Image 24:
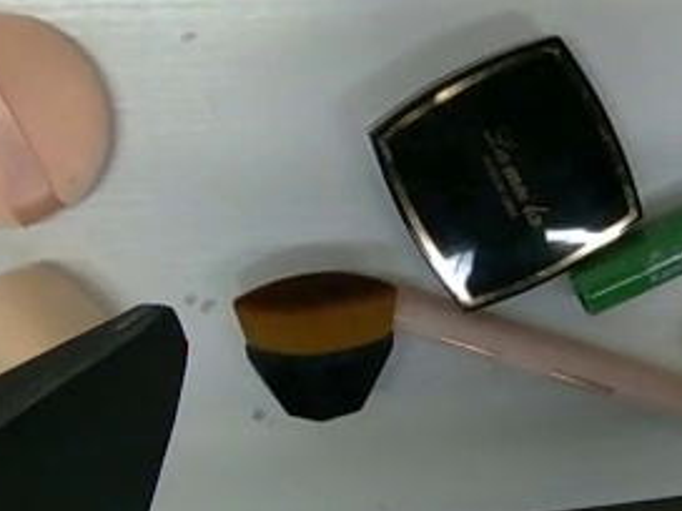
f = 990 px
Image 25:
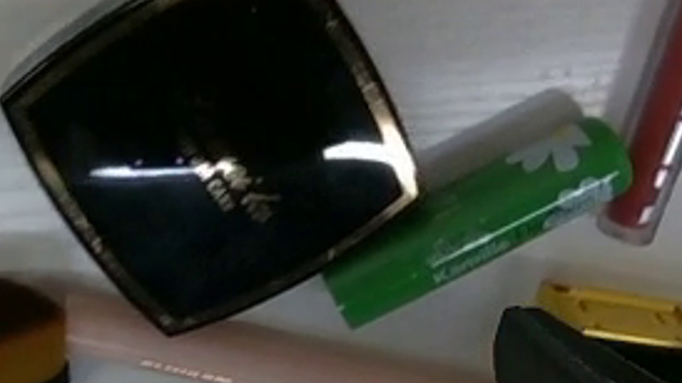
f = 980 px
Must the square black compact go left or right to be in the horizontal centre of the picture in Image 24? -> left
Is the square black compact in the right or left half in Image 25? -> left
